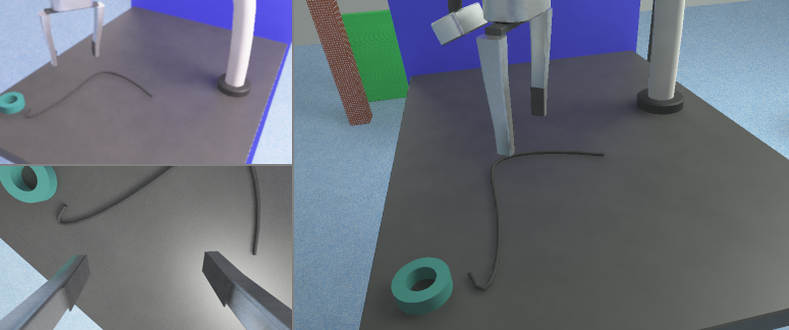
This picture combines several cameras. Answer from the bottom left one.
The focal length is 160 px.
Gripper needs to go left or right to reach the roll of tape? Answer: Left!
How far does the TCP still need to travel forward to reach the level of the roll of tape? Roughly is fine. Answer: That'd be 0.11 m.
